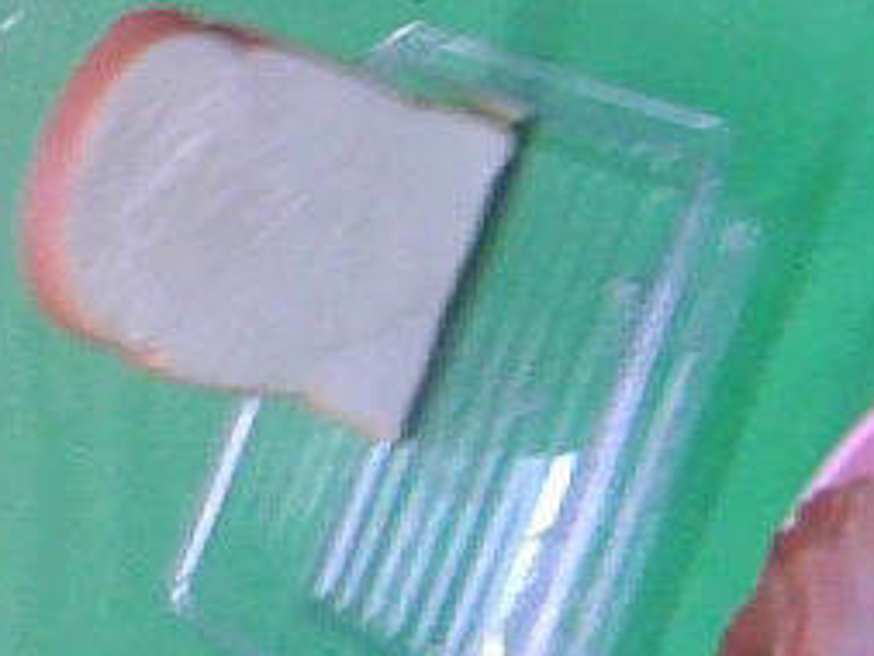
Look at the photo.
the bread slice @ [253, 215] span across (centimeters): 13
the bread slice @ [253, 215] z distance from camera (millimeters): 473
